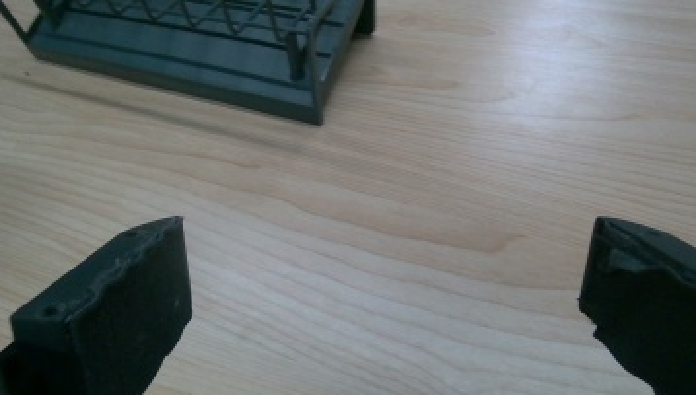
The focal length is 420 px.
- Find out if point <525, 240> is farther than 300 mm from the camera
Write 1 for yes and 0 for no.
- 0
- What's the range from the camera to point <278, 351>?
- 169 mm
- Compute the depth of point <535, 189> in camera coordinates.
- 206 mm
- Point <177, 8> is how far from the camera?
- 285 mm
- distance from camera to point <448, 218>?
- 200 mm
- the depth at point <28, 234>?
- 214 mm
- Compute the depth of point <601, 257> in camera coordinates.
- 82 mm
